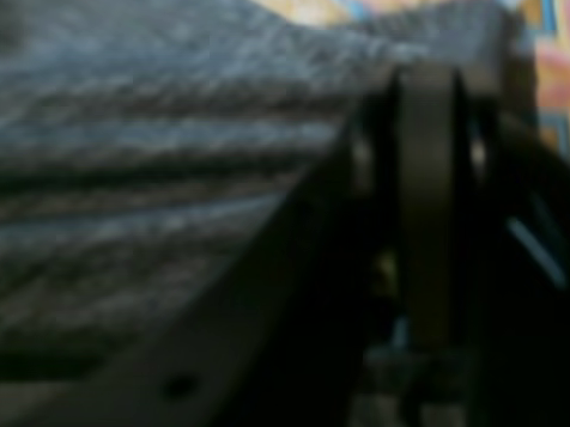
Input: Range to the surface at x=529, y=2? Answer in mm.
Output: approx. 225 mm
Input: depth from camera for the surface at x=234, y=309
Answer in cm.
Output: approx. 7.3 cm
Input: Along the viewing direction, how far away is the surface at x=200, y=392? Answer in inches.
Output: approx. 2.4 in
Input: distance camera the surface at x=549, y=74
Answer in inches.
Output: approx. 8.5 in
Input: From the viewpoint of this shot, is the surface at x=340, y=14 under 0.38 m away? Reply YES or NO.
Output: YES
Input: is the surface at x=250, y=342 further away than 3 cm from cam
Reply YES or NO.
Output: YES
